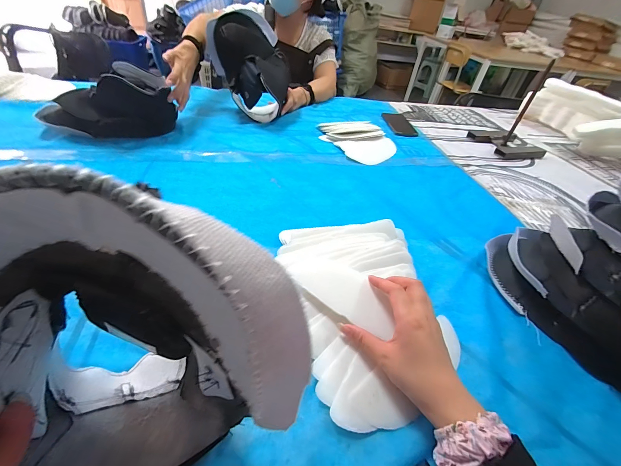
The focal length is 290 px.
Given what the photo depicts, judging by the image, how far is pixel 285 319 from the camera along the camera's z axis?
111mm

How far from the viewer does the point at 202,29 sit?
75.0 cm

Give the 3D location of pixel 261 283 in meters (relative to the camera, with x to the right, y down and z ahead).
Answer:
(-0.018, 0.019, 0.105)

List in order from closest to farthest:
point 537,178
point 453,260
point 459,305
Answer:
point 459,305 → point 453,260 → point 537,178

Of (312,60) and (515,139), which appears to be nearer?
(515,139)

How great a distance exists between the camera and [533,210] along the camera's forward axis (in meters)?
0.61

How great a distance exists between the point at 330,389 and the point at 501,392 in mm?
197

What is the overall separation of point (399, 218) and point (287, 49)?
35.10 inches

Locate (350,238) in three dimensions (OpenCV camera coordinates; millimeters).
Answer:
(62, 9, 438)

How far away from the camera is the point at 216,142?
26.91 inches

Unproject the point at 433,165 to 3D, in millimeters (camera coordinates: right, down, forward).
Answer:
(313, -170, 728)

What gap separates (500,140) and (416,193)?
0.47 meters

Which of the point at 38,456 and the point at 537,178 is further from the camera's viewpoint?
the point at 537,178

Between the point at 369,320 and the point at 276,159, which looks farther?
the point at 276,159

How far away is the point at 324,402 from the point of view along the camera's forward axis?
28.7cm

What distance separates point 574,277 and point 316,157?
51.3 centimetres

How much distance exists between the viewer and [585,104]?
3.025 feet

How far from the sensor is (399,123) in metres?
0.92

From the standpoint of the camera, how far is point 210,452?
256 millimetres

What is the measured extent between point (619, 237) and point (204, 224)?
0.46 meters

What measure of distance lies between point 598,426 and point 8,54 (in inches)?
86.21

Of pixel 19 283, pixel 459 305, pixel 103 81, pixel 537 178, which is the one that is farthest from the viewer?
pixel 537 178

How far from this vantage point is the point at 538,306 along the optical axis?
15.97 inches
